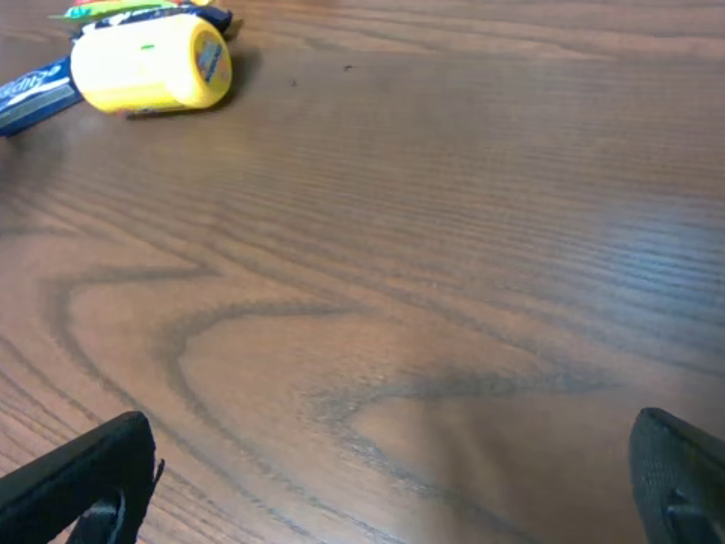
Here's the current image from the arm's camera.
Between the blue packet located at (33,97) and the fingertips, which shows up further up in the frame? the blue packet located at (33,97)
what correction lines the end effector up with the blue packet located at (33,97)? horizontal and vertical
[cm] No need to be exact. left 27 centimeters and up 4 centimeters
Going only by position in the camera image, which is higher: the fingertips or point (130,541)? the fingertips
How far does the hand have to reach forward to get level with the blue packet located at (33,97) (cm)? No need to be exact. 32 centimeters
